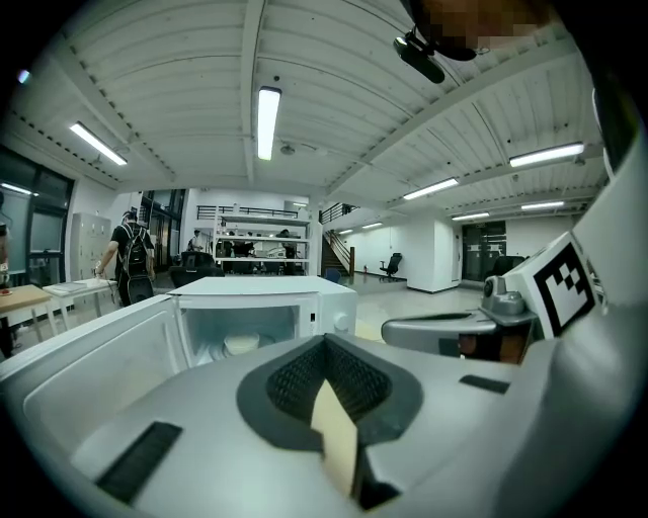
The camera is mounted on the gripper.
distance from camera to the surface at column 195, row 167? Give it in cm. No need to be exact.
233 cm
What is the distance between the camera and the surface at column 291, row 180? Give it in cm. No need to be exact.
340 cm
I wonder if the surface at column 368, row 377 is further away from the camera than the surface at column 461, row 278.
No
